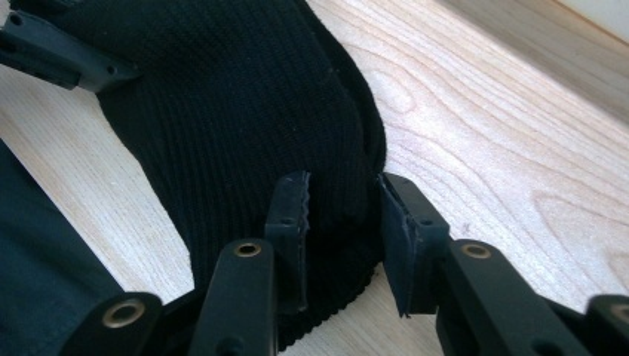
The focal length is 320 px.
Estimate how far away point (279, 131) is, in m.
0.105
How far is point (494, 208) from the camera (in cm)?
11.4
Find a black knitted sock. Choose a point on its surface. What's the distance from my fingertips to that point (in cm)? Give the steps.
Where the fingertips would meet: pixel (339, 196), depth ≈ 11.2 cm
Black knitted sock: pixel (245, 109), depth ≈ 10.8 cm
Forward = object depth - fingertip depth = 10.8 - 11.2 = -0.4 cm
Right of the fingertips ≈ -3.2 cm
Down from the fingertips ≈ -2.9 cm
Distance = sqrt(forward^2 + right^2 + down^2) = sqrt((-0.4)^2 + (-3.2)^2 + (-2.9)^2) = 4.3 cm
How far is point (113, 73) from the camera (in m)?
0.106
